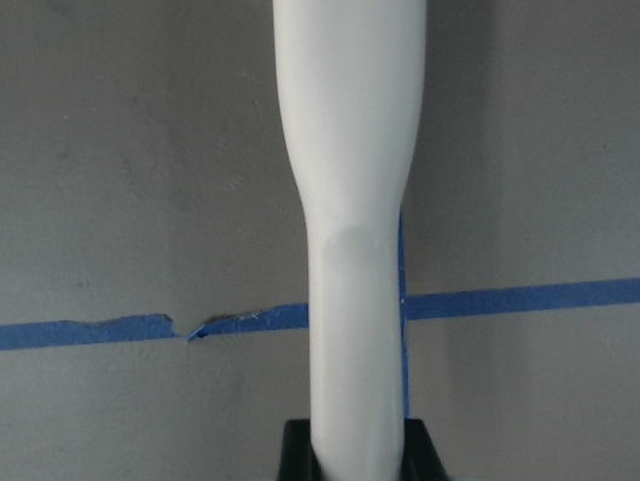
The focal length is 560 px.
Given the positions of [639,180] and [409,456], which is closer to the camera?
[409,456]

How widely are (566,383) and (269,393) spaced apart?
0.118 m

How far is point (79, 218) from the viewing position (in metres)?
0.202

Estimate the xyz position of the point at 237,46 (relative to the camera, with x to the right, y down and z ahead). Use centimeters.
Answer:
(-2.8, -6.6, 19.3)

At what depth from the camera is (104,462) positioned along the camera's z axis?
0.221 m

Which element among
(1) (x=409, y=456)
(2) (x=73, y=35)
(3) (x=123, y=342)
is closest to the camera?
(1) (x=409, y=456)

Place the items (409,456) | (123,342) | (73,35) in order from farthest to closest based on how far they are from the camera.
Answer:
(123,342) → (73,35) → (409,456)

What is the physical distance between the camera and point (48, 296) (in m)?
0.207

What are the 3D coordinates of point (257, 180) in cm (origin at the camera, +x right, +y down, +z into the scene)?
(-2.2, -2.1, 20.2)

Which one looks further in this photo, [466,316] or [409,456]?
[466,316]

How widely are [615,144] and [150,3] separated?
0.559 feet

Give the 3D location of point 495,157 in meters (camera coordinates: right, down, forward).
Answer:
(0.063, -0.030, 0.204)

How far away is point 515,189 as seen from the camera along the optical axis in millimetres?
206

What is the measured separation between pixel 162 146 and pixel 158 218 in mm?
26

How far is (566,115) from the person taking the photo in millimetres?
202

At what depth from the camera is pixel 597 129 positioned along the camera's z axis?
203mm

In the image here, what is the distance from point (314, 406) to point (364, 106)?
7.5 centimetres

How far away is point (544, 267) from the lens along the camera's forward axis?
213 mm

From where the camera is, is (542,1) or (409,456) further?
(542,1)

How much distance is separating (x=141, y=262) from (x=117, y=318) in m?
0.024

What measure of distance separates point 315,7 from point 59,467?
0.650 ft

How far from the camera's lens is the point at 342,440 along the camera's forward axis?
13.3 centimetres

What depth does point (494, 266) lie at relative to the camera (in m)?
0.212
